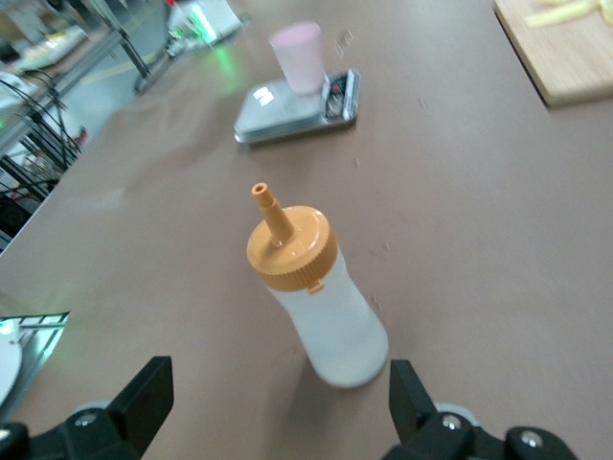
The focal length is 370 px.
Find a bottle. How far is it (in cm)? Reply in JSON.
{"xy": [294, 254], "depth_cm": 20.7}
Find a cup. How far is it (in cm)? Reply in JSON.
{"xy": [297, 43], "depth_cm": 52.2}
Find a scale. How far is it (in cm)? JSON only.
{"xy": [273, 114], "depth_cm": 58.6}
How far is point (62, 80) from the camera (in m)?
1.478
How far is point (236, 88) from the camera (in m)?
0.796
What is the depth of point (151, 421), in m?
0.130
